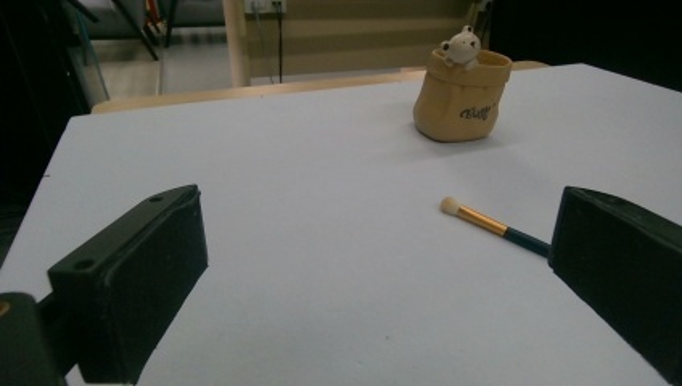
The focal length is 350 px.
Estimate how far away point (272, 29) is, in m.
1.495
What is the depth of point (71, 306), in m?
0.056
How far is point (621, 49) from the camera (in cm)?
108.6
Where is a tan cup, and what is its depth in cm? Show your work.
Location: (456, 111)
Edges: (424, 84), (498, 106)
Span in the image = sqrt((498 - 424)^2 + (106 - 84)^2) = 77 px
Actual span ≈ 7.5 cm
Distance from the camera = focal length * actual span / span in the image = 350 * 7.5 / 77 = 34.1 cm
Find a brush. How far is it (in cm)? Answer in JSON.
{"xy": [452, 208], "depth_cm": 25.5}
